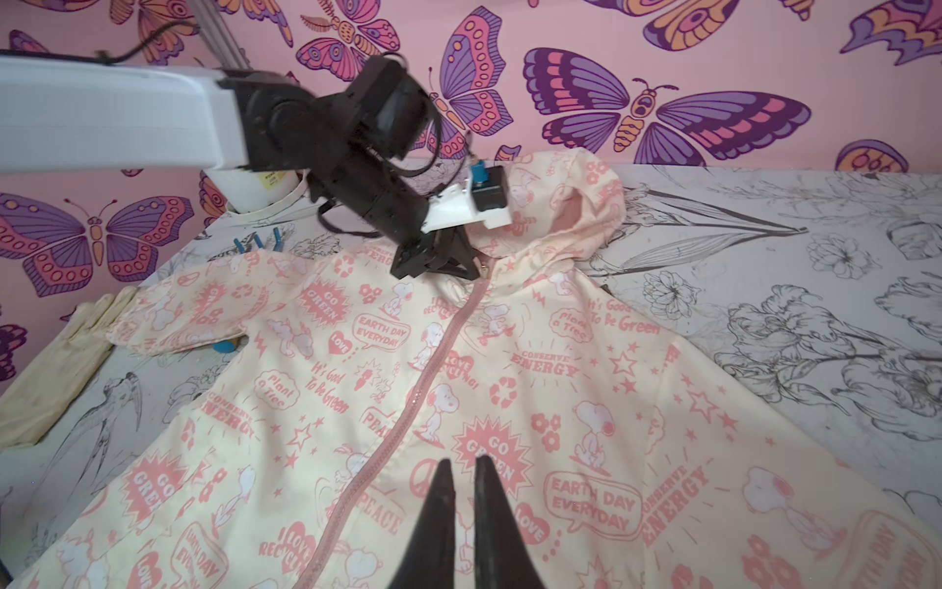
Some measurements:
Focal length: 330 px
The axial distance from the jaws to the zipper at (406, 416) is 177 millimeters.
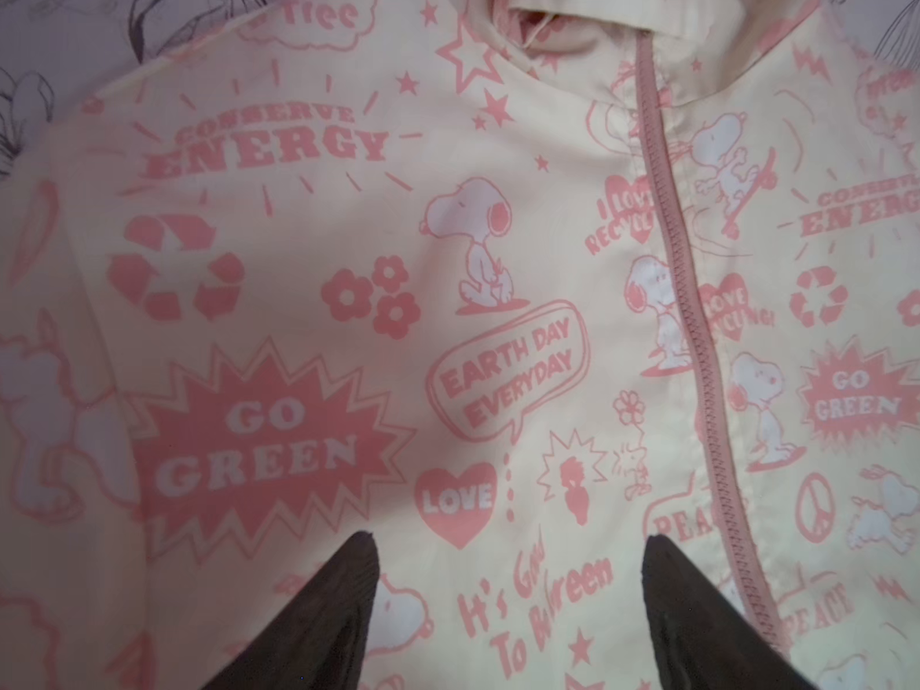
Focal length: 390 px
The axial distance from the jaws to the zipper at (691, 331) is 95 millimeters.
